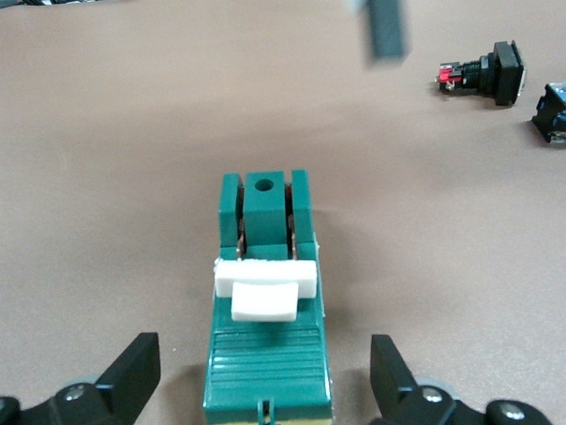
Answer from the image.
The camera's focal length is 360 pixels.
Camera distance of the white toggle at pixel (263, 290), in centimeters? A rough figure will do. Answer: 13 centimeters
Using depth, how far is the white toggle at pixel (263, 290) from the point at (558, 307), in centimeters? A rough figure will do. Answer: 14 centimeters
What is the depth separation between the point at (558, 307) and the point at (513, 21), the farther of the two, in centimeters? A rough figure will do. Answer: 26 centimeters
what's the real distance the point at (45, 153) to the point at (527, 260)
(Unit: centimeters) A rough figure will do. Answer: 33 centimeters
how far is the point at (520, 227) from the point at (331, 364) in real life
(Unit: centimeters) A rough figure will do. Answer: 13 centimeters
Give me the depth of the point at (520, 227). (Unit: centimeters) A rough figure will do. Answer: 20 centimeters
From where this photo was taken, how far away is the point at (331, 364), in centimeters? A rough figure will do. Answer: 15 centimeters
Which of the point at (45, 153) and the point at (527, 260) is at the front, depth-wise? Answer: the point at (527, 260)
